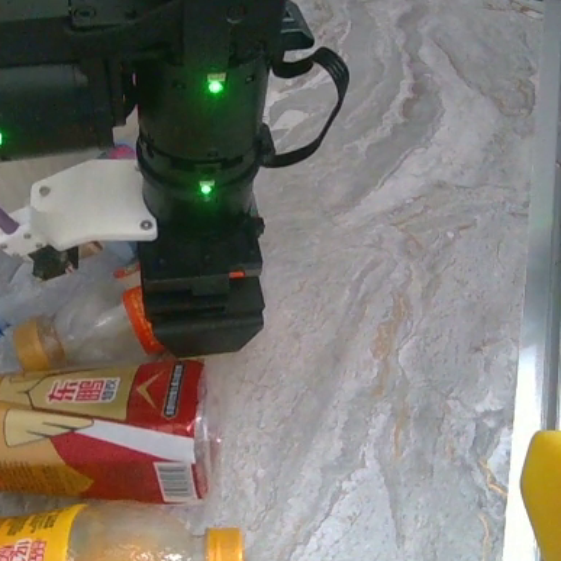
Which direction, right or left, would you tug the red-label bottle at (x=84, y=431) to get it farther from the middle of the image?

left

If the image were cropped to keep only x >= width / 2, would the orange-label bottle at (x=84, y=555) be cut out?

yes

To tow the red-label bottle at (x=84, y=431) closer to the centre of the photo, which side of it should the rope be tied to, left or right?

right

